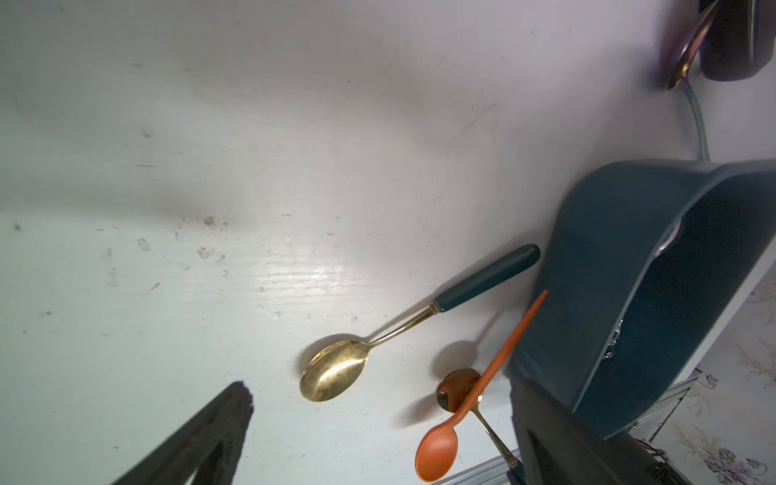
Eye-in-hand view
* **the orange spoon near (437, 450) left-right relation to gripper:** Right.
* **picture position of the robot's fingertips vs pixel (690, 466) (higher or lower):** Higher.
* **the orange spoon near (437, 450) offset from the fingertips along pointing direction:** 3.0 inches.
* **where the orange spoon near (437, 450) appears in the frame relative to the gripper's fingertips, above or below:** Below.
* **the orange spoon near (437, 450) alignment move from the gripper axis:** Right: 1.9 inches / down: 7.1 inches.
